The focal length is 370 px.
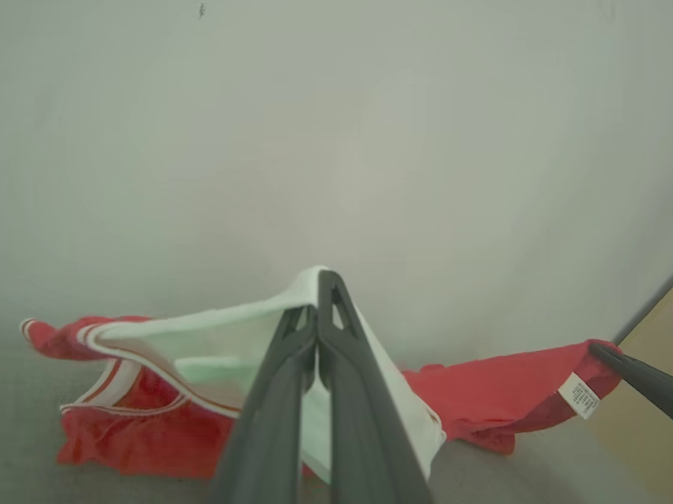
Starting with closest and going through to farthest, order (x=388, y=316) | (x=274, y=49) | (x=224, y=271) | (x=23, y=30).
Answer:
1. (x=23, y=30)
2. (x=274, y=49)
3. (x=224, y=271)
4. (x=388, y=316)

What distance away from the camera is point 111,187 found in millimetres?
304

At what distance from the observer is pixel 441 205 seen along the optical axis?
517mm

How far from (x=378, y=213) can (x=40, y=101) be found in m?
0.355

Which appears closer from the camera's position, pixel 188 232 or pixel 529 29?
pixel 188 232

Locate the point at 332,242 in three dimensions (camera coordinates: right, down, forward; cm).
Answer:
(-0.5, -1.2, 45.4)

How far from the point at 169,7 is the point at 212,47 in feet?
0.133

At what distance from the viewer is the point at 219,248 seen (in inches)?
15.00

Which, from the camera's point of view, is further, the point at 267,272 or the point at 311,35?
the point at 267,272

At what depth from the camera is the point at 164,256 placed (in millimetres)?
355

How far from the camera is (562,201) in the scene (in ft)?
2.107

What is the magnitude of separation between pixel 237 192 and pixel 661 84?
689 millimetres

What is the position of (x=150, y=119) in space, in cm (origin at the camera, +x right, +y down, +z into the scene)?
(-15.6, -11.2, 29.8)

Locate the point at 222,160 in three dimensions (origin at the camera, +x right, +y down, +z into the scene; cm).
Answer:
(-10.9, -8.7, 34.3)

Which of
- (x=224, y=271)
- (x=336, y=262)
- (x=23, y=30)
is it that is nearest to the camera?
(x=23, y=30)

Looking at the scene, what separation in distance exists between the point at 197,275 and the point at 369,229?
0.220m

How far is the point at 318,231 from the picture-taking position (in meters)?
0.436

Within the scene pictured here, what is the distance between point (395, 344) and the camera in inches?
24.15

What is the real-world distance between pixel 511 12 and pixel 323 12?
0.229 meters

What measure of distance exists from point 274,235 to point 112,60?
21.6 centimetres

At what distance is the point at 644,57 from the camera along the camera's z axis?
1.783ft

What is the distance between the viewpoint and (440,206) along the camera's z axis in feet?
1.692

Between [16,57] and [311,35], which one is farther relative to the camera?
[311,35]
